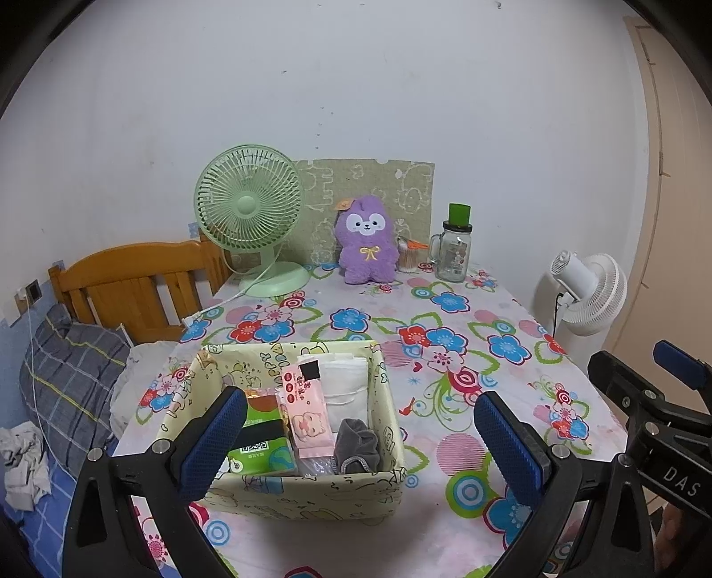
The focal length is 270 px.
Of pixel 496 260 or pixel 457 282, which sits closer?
pixel 457 282

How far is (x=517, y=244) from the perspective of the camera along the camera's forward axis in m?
0.756

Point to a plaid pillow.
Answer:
(67, 378)

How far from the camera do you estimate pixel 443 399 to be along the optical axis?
33.1 cm

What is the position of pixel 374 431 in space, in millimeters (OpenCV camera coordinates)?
(14, 110, 233)

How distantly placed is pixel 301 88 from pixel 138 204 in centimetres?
58.1

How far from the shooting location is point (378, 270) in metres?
0.621

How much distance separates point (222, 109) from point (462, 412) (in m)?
0.835

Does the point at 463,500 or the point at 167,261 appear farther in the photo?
the point at 167,261

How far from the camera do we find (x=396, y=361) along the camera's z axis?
40.0 centimetres

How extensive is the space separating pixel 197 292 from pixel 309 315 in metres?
0.478

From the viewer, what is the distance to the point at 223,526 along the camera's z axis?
0.583ft

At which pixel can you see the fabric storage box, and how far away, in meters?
[307,491], 0.155 meters

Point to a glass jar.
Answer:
[455,254]

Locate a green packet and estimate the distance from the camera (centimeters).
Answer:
(263, 454), 18.3 centimeters

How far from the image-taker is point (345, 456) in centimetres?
20.0

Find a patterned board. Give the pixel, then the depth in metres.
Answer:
[401,187], 0.662 metres

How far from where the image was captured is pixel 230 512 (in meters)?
0.187

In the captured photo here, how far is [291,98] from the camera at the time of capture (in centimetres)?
51.6

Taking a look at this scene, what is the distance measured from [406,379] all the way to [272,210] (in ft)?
1.225

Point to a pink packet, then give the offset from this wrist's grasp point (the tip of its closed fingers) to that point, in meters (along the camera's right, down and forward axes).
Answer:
[307,414], offset (-0.047, 0.060, 0.106)

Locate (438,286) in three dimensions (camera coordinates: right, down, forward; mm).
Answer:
(188, -58, 623)

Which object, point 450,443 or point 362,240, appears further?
point 362,240
